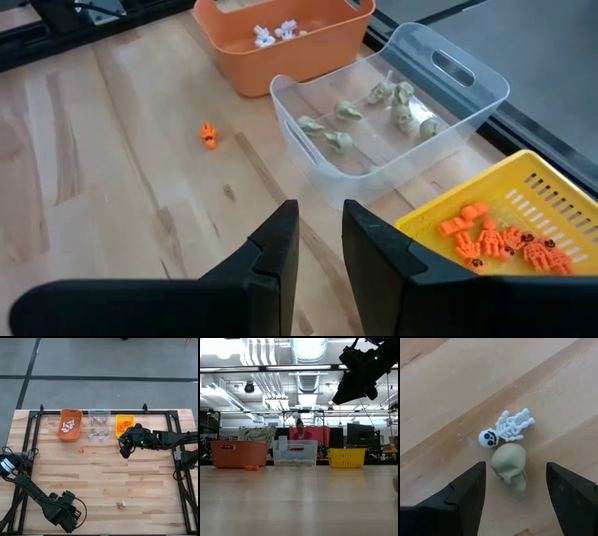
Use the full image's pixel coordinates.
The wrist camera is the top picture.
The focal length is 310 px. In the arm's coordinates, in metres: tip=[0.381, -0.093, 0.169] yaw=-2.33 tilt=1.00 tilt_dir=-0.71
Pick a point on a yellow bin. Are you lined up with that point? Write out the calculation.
Yellow bin: pixel (551, 191)
Spot straight below the gripper: (325, 315)
Offset right in the picture ≈ 0.197 m
Offset up in the picture ≈ 0.088 m
Picture right, in the arm's axes = (cos(yaw), sin(yaw)) = (cos(-2.33), sin(-2.33)) = (-0.688, -0.725)
Picture up, in the arm's axes = (-sin(yaw), cos(yaw)) = (0.725, -0.688)
Move = offset right × picture right + offset up × picture up = 0.197 × (-0.688, -0.725) + 0.088 × (0.725, -0.688) = (-0.072, -0.203) m
Target = tip + move = (0.381, -0.093) + (-0.072, -0.203) = (0.309, -0.296) m
Length of the move = √((-0.072)² + (-0.203)²) = 0.215 m
Lined up (within 0.02 m)? 0.215 ≥ 0.02, so no
